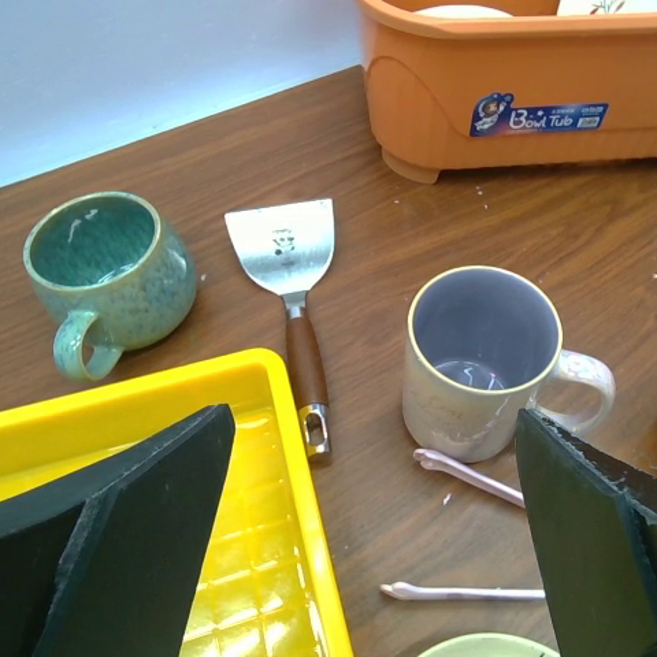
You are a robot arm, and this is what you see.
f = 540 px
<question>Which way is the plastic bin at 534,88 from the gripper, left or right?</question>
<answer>right</answer>
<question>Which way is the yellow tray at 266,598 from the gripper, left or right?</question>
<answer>left</answer>
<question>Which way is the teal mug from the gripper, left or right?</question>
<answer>left</answer>
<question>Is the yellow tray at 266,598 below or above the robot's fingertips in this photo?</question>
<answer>below</answer>
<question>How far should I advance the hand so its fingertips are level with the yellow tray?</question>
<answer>roughly 1.4 cm</answer>
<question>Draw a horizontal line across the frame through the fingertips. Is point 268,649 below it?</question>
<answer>yes</answer>
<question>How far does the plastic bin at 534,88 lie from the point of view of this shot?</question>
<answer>roughly 42.8 cm</answer>
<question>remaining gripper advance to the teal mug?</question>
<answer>roughly 22.6 cm</answer>
